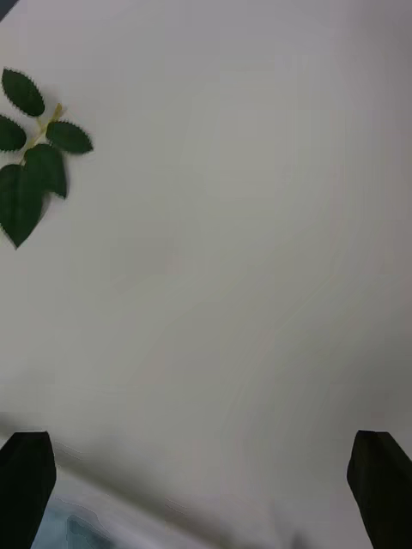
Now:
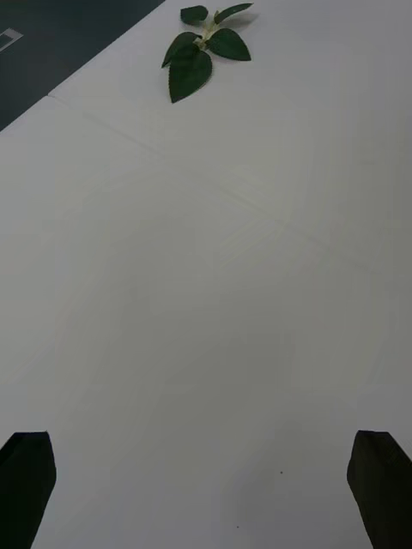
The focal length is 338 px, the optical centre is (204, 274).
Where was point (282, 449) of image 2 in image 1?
[352, 213]
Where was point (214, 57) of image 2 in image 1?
out of view
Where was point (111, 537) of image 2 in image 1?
[246, 268]
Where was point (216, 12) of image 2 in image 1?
out of view
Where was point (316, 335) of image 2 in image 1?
[374, 142]
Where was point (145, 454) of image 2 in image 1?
[262, 221]
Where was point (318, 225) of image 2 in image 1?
[377, 58]
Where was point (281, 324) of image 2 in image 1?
[350, 134]
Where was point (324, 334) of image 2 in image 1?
[380, 141]
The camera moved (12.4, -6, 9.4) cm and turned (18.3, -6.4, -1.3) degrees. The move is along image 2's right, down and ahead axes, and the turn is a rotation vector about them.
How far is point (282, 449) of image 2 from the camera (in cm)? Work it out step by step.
Same point in image 1: (352, 213)
Lens distortion: small
With the camera's turn undone = (352, 213) rotated by (-18.3, 6.4, 1.3) degrees = (399, 326)
Parallax in y = 326 − 449 = -123 px
Pixels from centre = 326 − 274 = 52 px
Depth = (focal length × move down − pixels from centre × move ahead) / parallax = (338 × (-6) − 52 × 9.4) / (-123) = (-2028 − 488.8) / (-123) = -2516.8 / (-123) = 20.5 cm
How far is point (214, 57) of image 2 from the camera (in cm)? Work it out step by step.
Same point in image 1: out of view, so can't triangulate
Depth ≈ 36.4 cm
